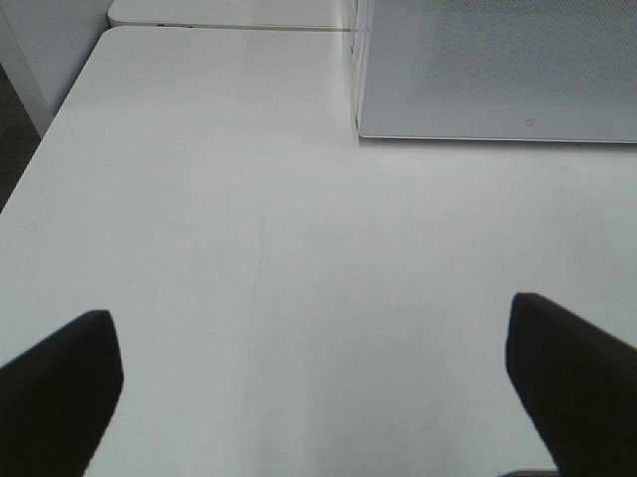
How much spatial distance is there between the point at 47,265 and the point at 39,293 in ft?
0.093

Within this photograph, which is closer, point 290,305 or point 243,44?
point 290,305

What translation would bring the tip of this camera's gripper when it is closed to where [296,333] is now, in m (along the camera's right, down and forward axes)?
(-0.017, 0.063, 0.277)

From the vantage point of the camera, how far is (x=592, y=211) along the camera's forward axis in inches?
19.06

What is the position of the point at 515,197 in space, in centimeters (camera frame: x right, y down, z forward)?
(19.9, -2.0, 49.6)

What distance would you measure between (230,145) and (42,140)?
21.5 centimetres

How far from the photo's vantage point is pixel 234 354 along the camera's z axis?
385mm

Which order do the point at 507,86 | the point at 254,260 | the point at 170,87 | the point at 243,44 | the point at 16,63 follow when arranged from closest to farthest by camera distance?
the point at 254,260 → the point at 507,86 → the point at 16,63 → the point at 170,87 → the point at 243,44

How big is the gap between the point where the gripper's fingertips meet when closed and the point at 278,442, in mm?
258

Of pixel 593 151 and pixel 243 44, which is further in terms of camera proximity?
pixel 243 44

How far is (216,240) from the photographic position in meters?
0.457

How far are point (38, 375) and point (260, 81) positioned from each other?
0.568 meters

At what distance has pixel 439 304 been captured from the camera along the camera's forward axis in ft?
1.367

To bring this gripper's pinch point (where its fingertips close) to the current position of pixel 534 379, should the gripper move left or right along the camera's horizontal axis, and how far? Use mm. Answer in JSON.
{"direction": "right", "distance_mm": 48}

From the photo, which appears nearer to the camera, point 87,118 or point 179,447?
point 179,447

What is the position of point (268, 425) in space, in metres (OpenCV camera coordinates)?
(-0.034, 0.149, 0.351)

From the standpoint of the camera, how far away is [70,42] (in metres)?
0.612

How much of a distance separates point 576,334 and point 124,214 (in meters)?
0.448

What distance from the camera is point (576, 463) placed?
0.315 feet

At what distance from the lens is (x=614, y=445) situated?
0.275ft

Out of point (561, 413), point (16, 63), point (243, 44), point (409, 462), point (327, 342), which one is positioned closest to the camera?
point (561, 413)

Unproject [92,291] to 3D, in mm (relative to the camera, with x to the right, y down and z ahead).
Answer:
(-191, 64, 421)

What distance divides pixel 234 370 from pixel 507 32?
1.217 feet

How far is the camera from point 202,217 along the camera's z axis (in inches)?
18.70

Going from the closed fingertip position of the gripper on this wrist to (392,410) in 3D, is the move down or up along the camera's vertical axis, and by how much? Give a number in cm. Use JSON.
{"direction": "down", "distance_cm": 11.0}

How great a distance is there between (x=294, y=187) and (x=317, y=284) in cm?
12.0

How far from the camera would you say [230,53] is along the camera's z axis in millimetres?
662
